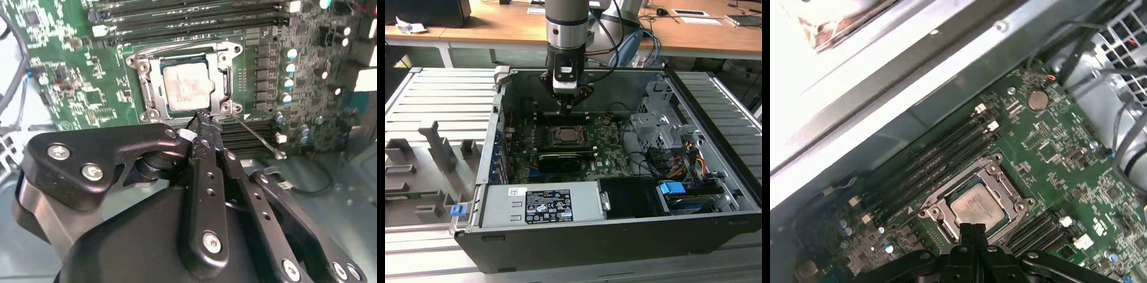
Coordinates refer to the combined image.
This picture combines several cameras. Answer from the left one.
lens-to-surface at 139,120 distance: 240mm
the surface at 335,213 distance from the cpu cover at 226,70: 152mm
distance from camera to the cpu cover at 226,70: 208mm
